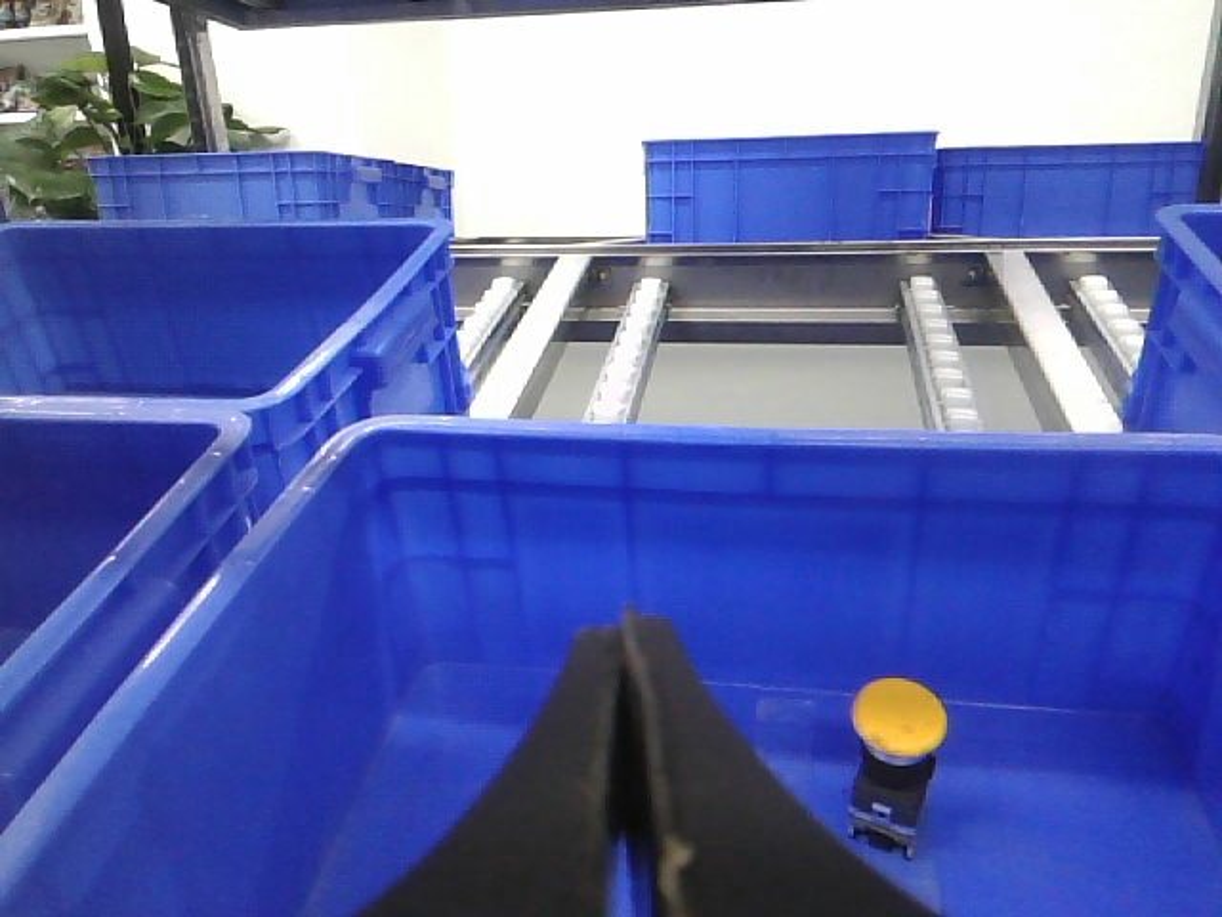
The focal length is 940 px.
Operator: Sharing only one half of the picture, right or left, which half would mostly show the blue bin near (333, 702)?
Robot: left
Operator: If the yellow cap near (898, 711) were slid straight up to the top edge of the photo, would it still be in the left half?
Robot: no
